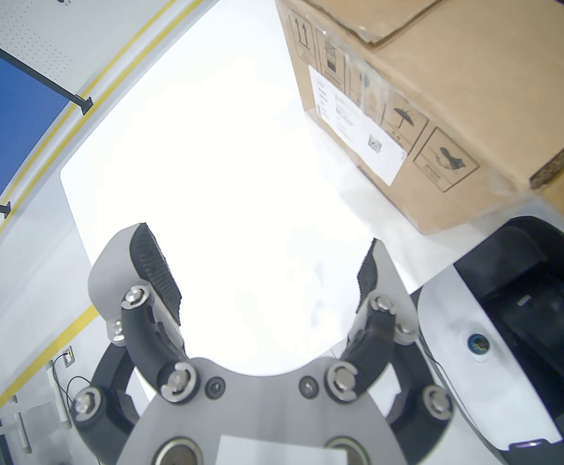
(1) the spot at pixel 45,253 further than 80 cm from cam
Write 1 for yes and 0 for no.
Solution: 1
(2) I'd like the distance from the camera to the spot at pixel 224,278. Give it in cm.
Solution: Roughly 31.3 cm.
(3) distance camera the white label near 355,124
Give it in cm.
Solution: Roughly 20.6 cm.
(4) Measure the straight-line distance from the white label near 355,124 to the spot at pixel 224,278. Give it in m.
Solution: Roughly 0.250 m.
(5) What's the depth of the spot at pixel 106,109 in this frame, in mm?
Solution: Roughly 1700 mm.
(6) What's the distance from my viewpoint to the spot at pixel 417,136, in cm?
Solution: Roughly 14.6 cm.
